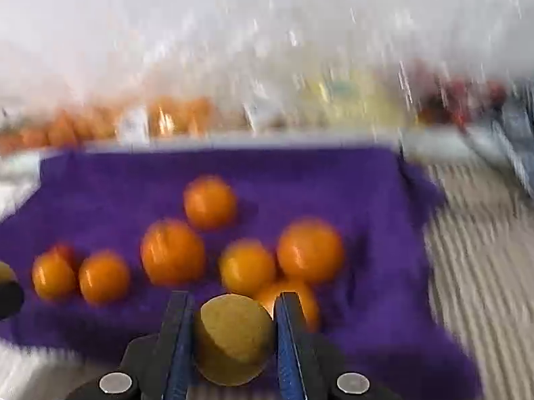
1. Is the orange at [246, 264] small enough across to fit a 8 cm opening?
yes
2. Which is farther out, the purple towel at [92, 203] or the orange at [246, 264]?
purple towel
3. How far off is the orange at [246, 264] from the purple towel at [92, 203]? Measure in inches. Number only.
7.8
